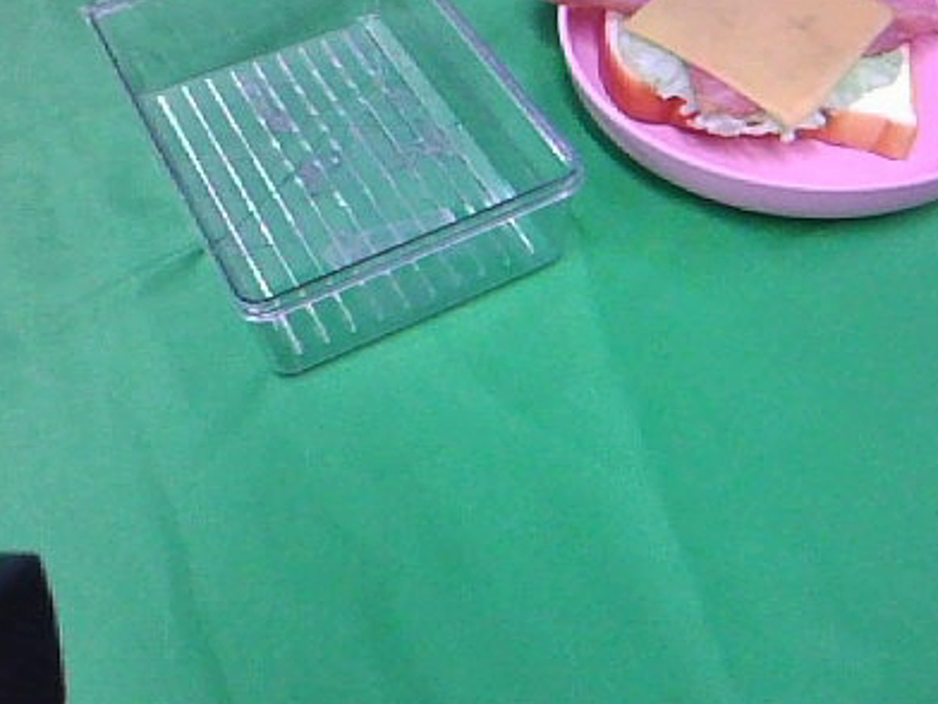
From the viewpoint of this photo, the cheese slice at (750,13) is 49cm away.
For alignment with the cheese slice at (750,13), the direction of travel is right.
